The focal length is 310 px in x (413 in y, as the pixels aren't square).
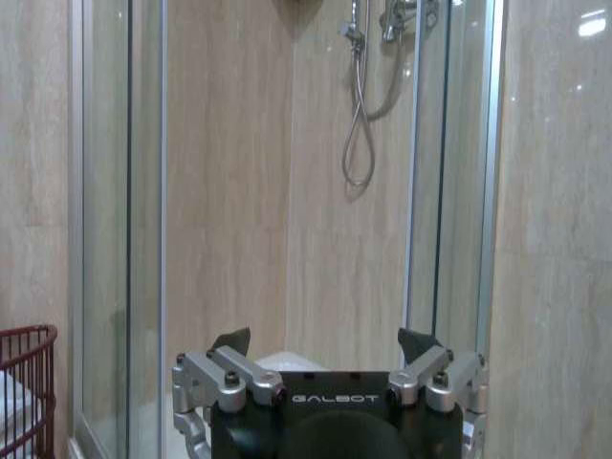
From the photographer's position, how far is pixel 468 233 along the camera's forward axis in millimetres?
995

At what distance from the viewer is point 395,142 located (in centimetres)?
117.9

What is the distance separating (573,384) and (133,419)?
3.705 feet

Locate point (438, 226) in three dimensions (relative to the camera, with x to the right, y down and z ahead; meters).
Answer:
(0.280, -0.014, 0.676)

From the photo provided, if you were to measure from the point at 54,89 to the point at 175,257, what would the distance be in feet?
1.652

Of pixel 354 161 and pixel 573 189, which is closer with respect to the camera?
pixel 573 189

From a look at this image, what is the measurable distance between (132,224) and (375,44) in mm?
1014

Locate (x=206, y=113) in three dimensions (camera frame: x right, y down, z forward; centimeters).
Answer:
(-39.8, -35.0, 119.3)

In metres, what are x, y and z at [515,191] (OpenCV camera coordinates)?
(0.619, -0.097, 0.929)

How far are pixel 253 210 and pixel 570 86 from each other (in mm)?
1119

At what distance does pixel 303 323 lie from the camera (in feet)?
4.731

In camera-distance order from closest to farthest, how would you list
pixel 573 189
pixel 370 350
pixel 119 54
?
pixel 119 54 → pixel 573 189 → pixel 370 350

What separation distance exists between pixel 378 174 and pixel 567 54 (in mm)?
607

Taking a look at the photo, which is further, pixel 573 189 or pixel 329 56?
pixel 329 56

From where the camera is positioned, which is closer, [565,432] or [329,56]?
[565,432]

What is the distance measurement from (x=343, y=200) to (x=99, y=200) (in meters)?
0.863

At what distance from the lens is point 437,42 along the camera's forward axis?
0.670 m

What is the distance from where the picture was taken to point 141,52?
68.5 centimetres

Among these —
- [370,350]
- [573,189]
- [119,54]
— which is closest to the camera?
[119,54]

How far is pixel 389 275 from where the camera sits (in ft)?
3.875

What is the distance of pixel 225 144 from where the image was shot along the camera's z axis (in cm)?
125.8

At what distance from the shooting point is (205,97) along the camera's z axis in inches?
46.72

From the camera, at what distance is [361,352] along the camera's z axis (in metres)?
1.249
